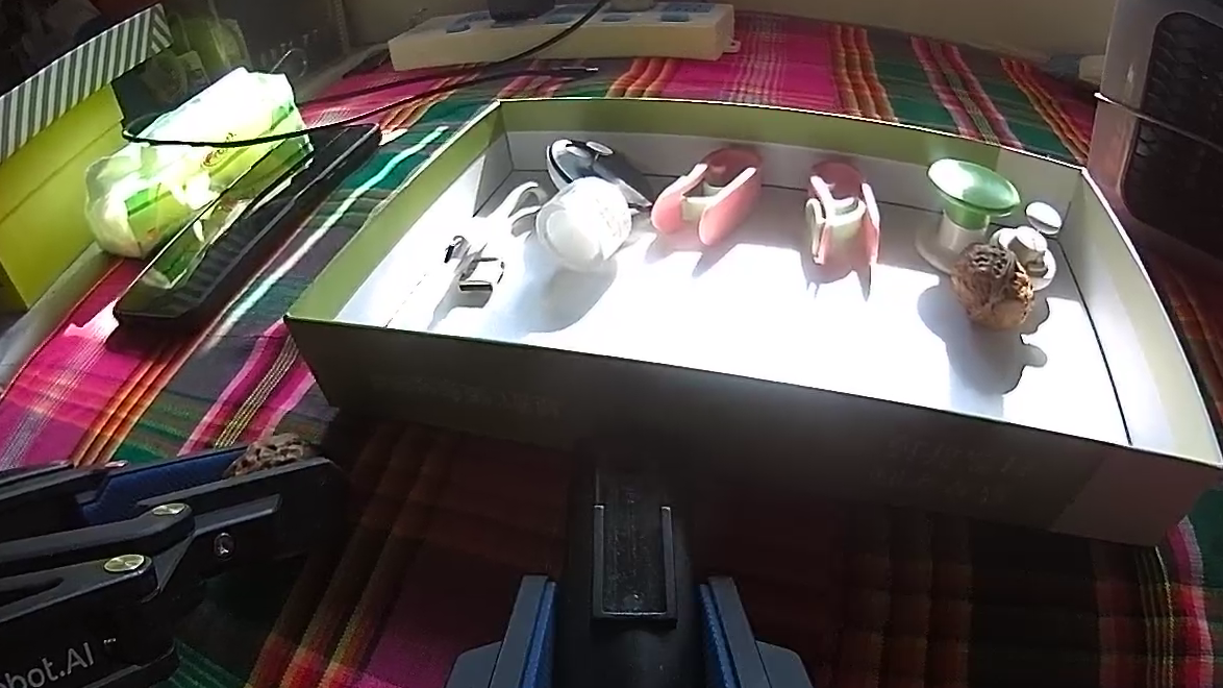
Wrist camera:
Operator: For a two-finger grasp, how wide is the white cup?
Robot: About 1.3 in
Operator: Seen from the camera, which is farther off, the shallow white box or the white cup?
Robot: The white cup
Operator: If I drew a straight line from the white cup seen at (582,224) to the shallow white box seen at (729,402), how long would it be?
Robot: About 3.8 in
